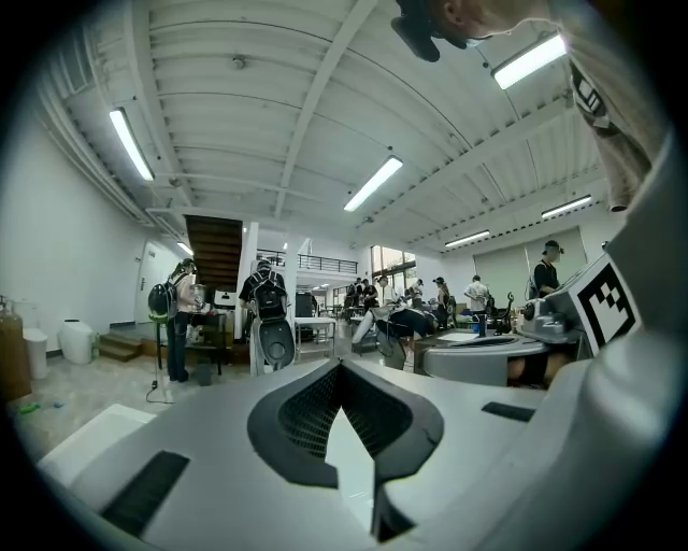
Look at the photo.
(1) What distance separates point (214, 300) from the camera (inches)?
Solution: It's roughly 113.5 inches from the lens.
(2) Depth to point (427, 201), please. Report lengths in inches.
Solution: Point (427, 201) sits about 104.8 inches away.
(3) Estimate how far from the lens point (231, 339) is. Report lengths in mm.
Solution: Approximately 2354 millimeters.
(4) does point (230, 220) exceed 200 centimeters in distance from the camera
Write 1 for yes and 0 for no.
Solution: 1
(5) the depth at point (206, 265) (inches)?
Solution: Point (206, 265) sits about 133.4 inches away.
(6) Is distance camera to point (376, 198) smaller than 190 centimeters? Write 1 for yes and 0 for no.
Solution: 0
